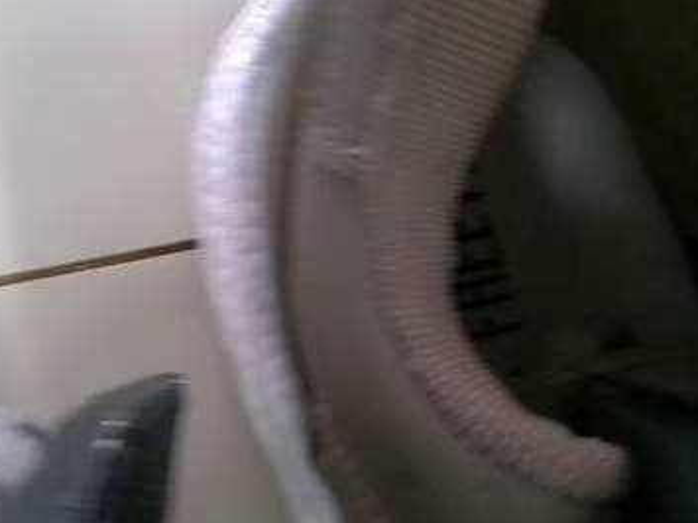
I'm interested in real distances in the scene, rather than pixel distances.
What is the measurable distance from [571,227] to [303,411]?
4.5 centimetres

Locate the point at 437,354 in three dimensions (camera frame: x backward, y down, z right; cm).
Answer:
(-7.4, 0.9, 0.8)

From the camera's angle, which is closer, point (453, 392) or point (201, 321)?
point (453, 392)

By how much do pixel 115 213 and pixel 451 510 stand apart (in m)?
0.102

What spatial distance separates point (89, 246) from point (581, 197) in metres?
0.093

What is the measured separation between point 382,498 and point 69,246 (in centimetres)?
9.4

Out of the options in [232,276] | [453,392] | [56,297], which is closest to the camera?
[453,392]

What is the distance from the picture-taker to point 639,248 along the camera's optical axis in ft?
0.349

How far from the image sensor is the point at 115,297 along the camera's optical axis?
0.149 m

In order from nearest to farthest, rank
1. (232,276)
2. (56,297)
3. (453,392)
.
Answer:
(453,392), (232,276), (56,297)

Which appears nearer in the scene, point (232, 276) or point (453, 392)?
point (453, 392)

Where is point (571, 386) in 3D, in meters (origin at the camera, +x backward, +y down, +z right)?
(-0.098, 0.016, 0.028)

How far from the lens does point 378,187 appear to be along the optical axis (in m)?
0.074

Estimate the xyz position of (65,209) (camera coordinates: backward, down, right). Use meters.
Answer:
(-0.153, -0.010, -0.056)

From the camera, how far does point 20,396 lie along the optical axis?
0.463 feet

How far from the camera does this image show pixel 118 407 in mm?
85

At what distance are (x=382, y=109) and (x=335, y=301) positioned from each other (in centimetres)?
1.9

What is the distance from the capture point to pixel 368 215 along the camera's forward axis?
0.074 m

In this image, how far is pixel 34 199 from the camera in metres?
0.152

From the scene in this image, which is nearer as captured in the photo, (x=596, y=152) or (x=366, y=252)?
(x=366, y=252)

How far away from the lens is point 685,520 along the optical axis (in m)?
0.068

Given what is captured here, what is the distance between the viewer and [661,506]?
72mm
